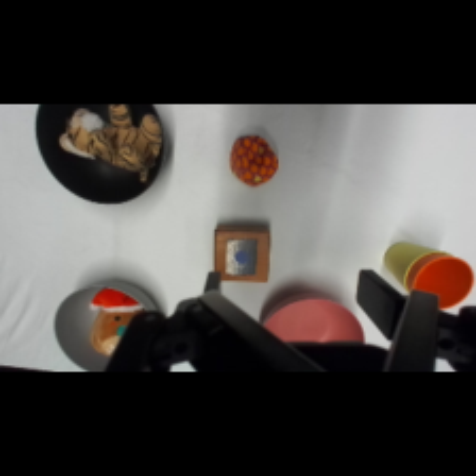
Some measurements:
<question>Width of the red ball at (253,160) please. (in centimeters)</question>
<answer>6.8 cm.</answer>
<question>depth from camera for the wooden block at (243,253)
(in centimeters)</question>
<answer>41.3 cm.</answer>
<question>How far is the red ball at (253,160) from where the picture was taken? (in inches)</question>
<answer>14.4 in.</answer>
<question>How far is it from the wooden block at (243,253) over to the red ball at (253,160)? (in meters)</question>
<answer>0.144 m.</answer>
